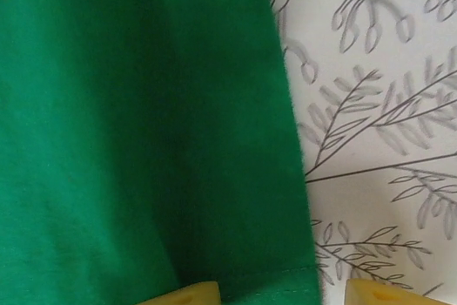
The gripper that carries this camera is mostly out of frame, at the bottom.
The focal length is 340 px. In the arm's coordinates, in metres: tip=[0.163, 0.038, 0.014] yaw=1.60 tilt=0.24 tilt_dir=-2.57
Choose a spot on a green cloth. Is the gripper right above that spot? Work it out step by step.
Green cloth: pixel (151, 179)
Going straight down, the gripper lands at: (285, 287)
Offset right in the image: about -0.036 m
Offset up in the image: about 0.032 m
Image right, in the arm's axes = (cos(yaw), sin(yaw)) = (cos(1.60), sin(1.60)) = (-0.029, 1.000)
Image up, in the arm's axes = (-sin(yaw), cos(yaw)) = (-1.000, -0.029)
Move = offset right * image right + offset up * image up = -0.036 * (-0.029, 1.000) + 0.032 * (-1.000, -0.029) = (-0.031, -0.037) m
Goal = tip + move = (0.163, 0.038) + (-0.031, -0.037) = (0.132, 0.001) m
Length of the move = sqrt((-0.031)^2 + (-0.037)^2) = 0.048 m
Lined up (within 0.02 m)? 0.048 >= 0.02, so no
